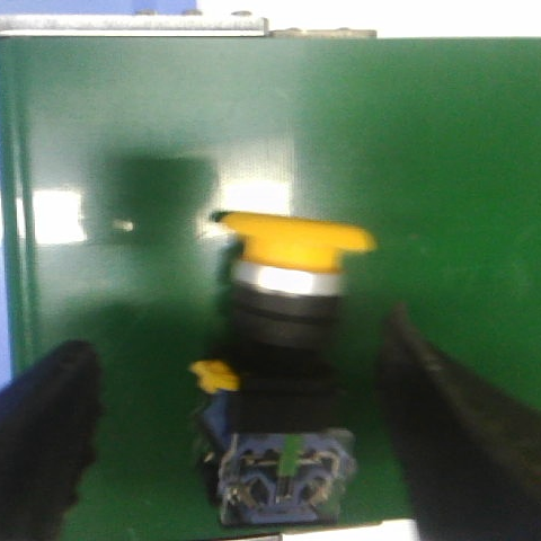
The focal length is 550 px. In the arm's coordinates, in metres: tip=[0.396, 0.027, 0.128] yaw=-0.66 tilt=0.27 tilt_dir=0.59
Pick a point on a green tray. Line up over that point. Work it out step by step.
Green tray: at (457, 147)
Spot straight below the gripper: (231, 379)
Offset right in the image ≈ 0.062 m
Offset up in the image ≈ 0.059 m
Image right, in the arm's axes = (cos(yaw), sin(yaw)) = (cos(-0.66), sin(-0.66)) = (0.790, -0.613)
Image up, in the arm's axes = (-sin(yaw), cos(yaw)) = (0.613, 0.790)
Move = offset right × image right + offset up × image up = 0.062 × (0.790, -0.613) + 0.059 × (0.613, 0.790) = (0.085, 0.009) m
Target = tip + move = (0.396, 0.027) + (0.085, 0.009) = (0.481, 0.036) m
Length of the move = √(0.085² + 0.009²) = 0.085 m
Lined up before moving (within 0.02 m)? 0.085 ≥ 0.02, so no
